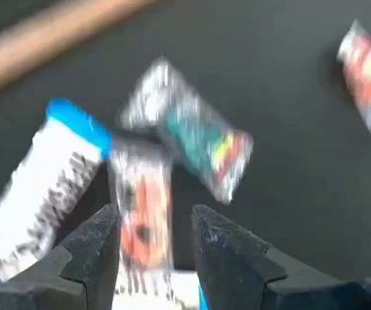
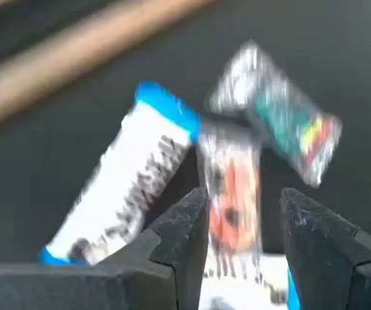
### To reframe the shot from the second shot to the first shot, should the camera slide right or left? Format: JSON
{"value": "right"}

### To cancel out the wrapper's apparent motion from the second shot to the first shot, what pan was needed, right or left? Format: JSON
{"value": "left"}

